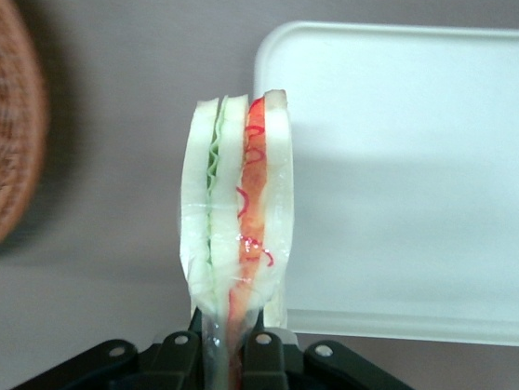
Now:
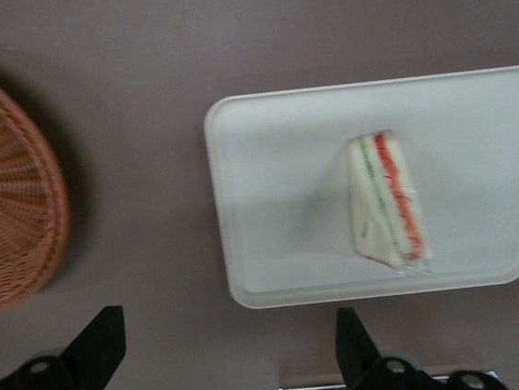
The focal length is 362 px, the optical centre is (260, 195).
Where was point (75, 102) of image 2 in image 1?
[82, 0]
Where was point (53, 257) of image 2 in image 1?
[10, 211]
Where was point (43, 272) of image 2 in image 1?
out of view
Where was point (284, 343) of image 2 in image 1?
hidden
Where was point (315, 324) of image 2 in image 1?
hidden
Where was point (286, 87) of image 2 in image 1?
[381, 24]
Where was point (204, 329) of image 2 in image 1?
hidden
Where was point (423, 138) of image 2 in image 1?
out of view
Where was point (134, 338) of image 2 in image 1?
hidden
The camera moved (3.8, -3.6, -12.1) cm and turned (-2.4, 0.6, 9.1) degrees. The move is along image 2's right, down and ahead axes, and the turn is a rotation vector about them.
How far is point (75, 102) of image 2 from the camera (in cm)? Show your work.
Same point in image 1: (82, 0)
Lens distortion: small
Without the rotation = (82, 0) rotated by (2.4, -0.6, -9.1) degrees = (43, 11)
Shift in y = 11 − 102 = -91 px
Pixels from centre = 11 − 195 = -184 px
Depth = (focal length × move down − pixels from centre × move ahead) ÷ shift = (362 × (-3.6) − (-184) × (-12.1)) ÷ (-91) = (-1303.2 − 2226.4) ÷ (-91) = -3529.6 ÷ (-91) = 38.8 cm
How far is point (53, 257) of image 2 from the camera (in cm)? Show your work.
Same point in image 1: (10, 211)
Lens distortion: small
Without the rotation = (10, 211) rotated by (2.4, -0.6, -9.1) degrees = (10, 236)
Shift in x = 10 − 53 = -43 px
Pixels from centre = 10 − 260 = -250 px
Depth = (focal length × move right − pixels from centre × move ahead) ÷ shift = (362 × 3.8 − (-250) × (-12.1)) ÷ (-43) = (1375.6 − 3025) ÷ (-43) = -1649.4 ÷ (-43) = 38.4 cm
